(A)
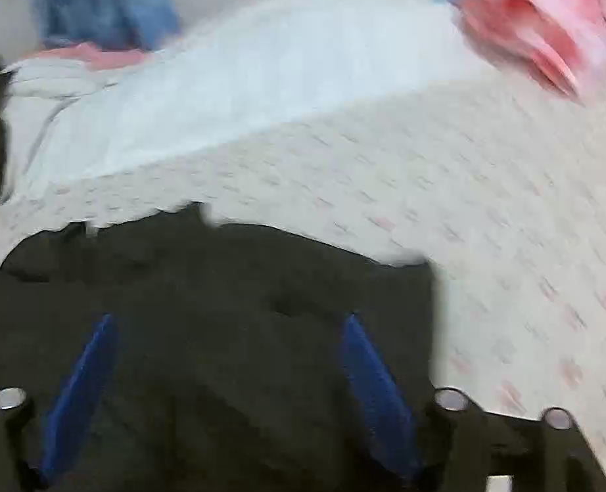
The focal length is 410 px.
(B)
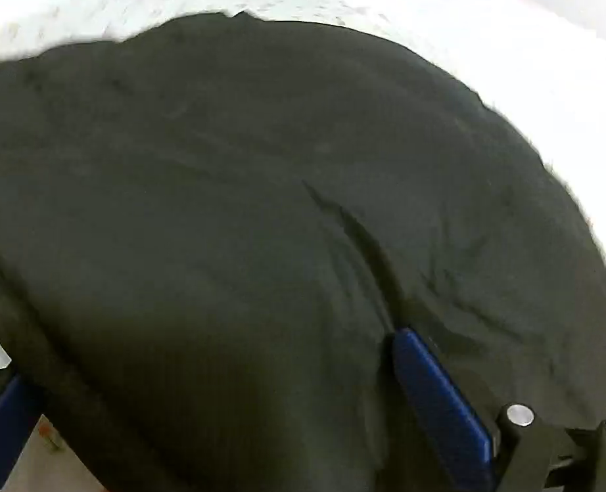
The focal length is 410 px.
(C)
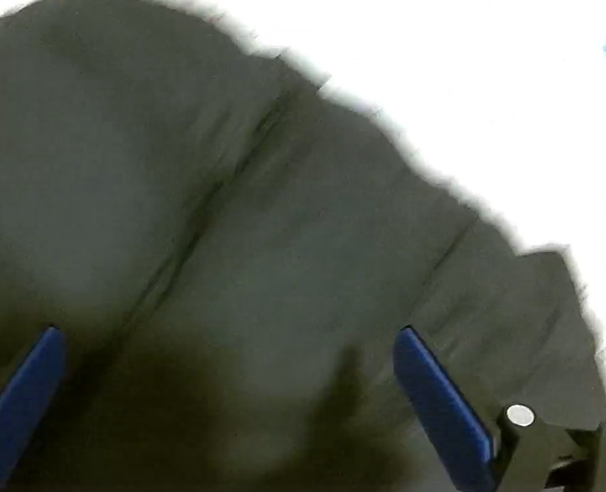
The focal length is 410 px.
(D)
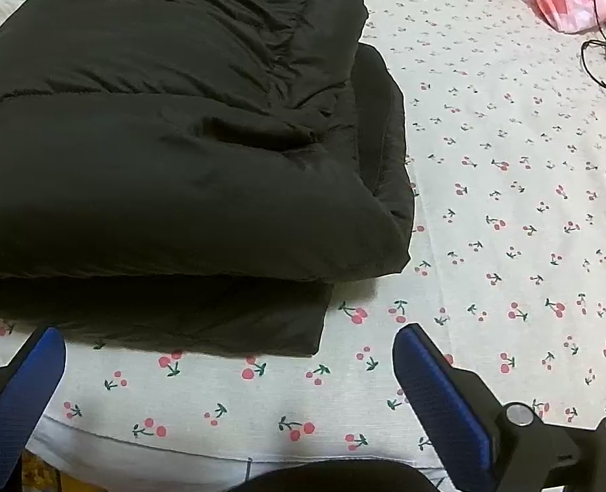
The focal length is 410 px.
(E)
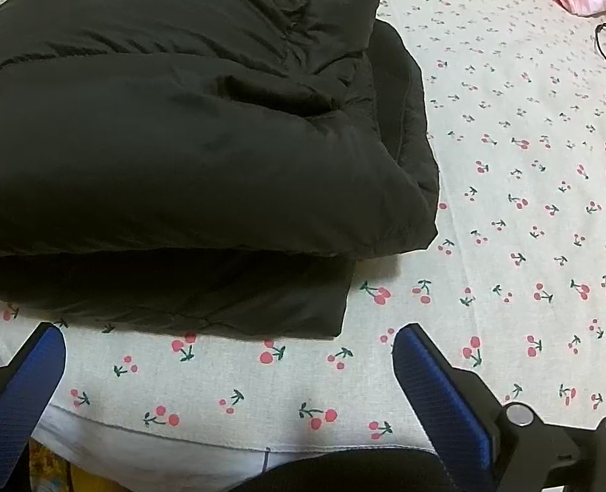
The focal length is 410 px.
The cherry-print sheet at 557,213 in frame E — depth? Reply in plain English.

24.6 cm, roughly.

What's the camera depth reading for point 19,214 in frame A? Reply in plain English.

Maybe 51.3 cm.

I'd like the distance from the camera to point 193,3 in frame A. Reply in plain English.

I'd say 82.8 cm.

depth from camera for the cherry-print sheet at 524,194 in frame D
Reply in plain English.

Somewhere near 28.4 cm.

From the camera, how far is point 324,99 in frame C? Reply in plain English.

It's roughly 23.1 cm from the lens.

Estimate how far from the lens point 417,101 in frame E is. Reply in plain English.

About 23.6 cm.

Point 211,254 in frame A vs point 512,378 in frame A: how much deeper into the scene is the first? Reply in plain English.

Around 8.0 cm deeper.

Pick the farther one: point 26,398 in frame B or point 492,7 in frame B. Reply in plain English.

Point 492,7 in frame B is more distant.

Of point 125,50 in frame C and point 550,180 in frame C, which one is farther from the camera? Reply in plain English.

The more distant is point 550,180 in frame C.

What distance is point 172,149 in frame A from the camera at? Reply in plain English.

I'd say 52.9 cm.

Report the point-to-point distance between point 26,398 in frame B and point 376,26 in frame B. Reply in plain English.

61.8 cm

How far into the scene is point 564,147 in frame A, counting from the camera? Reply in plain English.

It's roughly 33.4 cm from the lens.

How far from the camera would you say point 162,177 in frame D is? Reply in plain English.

Depth: 11.2 cm.

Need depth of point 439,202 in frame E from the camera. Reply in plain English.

It's about 24.0 cm away.

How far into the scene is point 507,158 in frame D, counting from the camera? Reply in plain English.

Its depth is about 30.5 cm.

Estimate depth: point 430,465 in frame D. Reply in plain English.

Its depth is about 16.7 cm.

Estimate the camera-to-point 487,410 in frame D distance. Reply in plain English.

It's 7.9 cm away.

